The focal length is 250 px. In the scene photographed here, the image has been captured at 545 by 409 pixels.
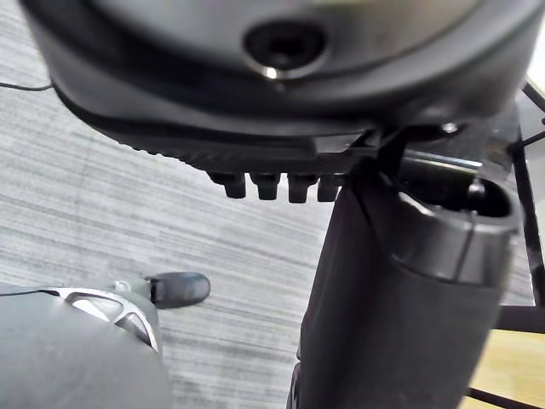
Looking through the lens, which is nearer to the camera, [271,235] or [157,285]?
[157,285]

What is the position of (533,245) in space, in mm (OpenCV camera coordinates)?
(908, 97, 911)

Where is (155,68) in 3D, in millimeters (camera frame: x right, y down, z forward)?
(-23, -26, 45)

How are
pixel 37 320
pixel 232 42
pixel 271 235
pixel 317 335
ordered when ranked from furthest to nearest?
pixel 271 235 > pixel 37 320 > pixel 317 335 > pixel 232 42

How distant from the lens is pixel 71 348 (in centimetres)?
16.3

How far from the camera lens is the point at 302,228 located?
0.68 m

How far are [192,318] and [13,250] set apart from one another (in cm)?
35.6

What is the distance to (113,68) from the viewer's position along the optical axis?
4.5cm

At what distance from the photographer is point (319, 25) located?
4.0 centimetres

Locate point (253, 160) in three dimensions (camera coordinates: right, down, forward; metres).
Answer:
(-0.009, -0.017, 0.073)

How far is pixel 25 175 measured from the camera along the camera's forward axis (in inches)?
19.71

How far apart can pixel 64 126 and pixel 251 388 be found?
695mm

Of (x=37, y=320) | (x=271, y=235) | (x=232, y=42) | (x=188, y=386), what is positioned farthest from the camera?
(x=271, y=235)

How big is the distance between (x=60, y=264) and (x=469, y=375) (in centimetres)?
64.0

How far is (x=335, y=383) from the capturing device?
0.06 meters

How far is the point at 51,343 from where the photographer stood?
6.10 inches

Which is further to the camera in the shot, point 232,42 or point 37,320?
point 37,320

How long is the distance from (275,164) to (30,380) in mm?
161

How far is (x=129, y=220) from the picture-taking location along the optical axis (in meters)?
0.54

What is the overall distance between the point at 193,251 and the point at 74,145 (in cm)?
34.0

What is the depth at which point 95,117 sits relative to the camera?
0.06m

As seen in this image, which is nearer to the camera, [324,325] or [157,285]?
[324,325]

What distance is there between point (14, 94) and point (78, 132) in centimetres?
15.4
